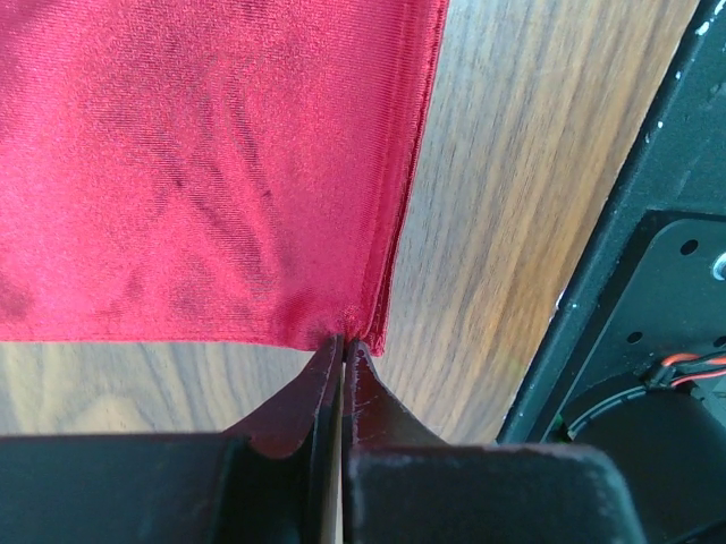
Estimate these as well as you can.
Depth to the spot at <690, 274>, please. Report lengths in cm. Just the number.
16.4
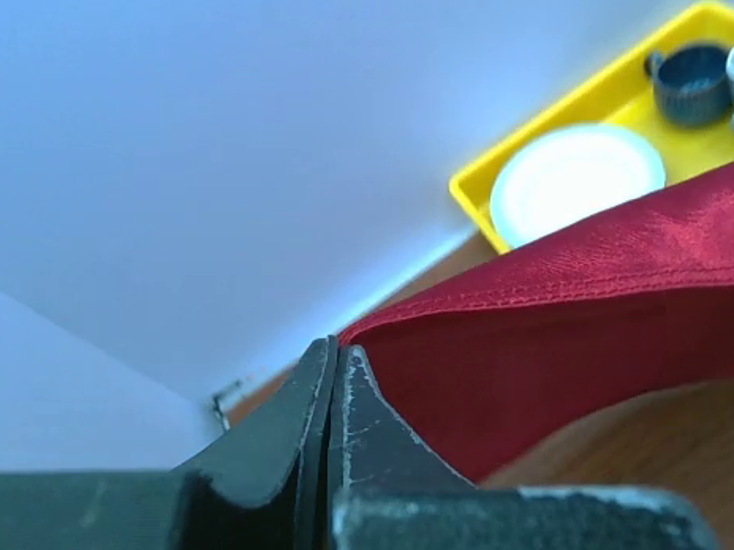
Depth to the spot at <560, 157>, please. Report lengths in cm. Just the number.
68.1
